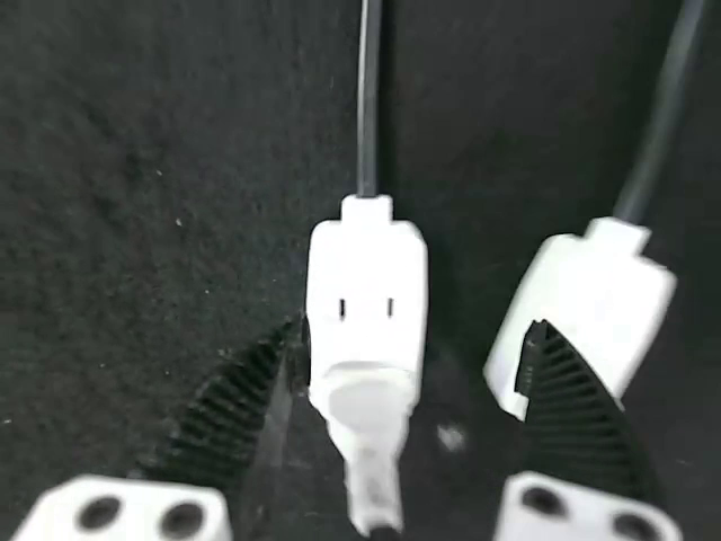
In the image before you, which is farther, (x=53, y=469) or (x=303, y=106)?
(x=53, y=469)

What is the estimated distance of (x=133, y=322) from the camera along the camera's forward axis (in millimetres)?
142

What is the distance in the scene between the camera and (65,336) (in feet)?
0.47

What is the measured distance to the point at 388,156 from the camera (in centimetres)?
13.0

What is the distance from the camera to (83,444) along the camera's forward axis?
15.5cm

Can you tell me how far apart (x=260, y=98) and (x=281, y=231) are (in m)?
0.03

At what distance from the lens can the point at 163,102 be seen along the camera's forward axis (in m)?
0.12

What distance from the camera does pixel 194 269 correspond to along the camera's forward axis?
136 mm

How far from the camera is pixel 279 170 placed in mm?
127

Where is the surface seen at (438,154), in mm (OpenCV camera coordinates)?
(21, -27, 129)

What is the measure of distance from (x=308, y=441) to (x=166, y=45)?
0.375 ft

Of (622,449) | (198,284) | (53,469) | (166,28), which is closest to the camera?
(622,449)

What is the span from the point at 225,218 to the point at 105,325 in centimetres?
4.7

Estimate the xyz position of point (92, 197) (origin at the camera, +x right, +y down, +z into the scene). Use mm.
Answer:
(-66, -17, 130)

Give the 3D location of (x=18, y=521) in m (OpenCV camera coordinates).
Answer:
(-0.110, 0.085, 0.167)

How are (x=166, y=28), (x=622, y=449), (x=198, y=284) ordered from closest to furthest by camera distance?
(x=622, y=449), (x=166, y=28), (x=198, y=284)

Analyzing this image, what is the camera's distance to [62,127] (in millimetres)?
124

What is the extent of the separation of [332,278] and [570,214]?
0.216ft

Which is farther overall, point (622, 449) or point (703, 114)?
point (703, 114)

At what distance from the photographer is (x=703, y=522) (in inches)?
6.74

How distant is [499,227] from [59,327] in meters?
0.12

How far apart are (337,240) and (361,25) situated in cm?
4.9

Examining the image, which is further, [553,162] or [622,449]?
[553,162]
